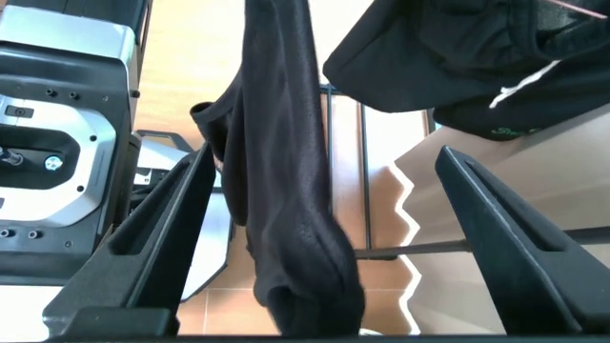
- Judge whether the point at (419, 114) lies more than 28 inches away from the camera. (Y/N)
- Y
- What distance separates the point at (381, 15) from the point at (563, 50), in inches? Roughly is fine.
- Around 12 inches
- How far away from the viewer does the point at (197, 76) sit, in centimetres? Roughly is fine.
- Around 137 centimetres
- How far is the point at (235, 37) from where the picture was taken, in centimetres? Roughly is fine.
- Around 145 centimetres
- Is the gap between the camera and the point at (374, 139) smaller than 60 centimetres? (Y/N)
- N
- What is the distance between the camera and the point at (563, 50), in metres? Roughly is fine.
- Around 0.51 metres
